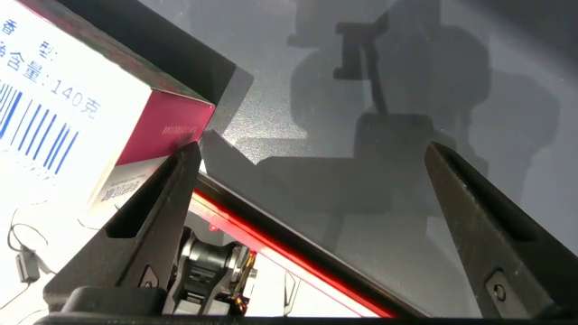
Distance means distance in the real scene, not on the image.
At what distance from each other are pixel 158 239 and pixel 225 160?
6.8cm

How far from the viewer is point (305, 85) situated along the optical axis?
14.1cm

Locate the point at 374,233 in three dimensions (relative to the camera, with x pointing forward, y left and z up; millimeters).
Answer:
(153, -44, -37)

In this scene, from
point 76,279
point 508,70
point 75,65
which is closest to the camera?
point 76,279

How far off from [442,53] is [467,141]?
44 mm

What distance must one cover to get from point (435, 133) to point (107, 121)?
0.138 m

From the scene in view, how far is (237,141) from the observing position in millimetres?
146

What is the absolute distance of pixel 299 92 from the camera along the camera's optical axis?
0.464 ft

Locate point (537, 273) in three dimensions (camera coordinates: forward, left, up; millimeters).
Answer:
(65, -55, -25)

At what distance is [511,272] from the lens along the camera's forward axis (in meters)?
0.071

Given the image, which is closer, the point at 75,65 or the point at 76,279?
the point at 76,279

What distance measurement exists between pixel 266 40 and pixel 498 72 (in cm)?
11.0

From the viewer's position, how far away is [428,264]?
15.5cm

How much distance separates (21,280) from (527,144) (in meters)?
1.409

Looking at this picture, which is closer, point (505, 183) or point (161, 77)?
point (161, 77)

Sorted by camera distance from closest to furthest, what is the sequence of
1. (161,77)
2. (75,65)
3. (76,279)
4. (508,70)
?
(76,279), (75,65), (161,77), (508,70)

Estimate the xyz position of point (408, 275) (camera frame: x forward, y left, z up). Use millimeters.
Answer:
(156, -64, -61)

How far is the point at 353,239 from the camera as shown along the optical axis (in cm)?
15.3

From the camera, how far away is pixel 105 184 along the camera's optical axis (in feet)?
0.295

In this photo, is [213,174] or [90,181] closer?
[90,181]

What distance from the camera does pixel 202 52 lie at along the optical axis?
0.138m

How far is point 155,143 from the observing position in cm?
10.3

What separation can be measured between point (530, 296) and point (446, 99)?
0.327ft
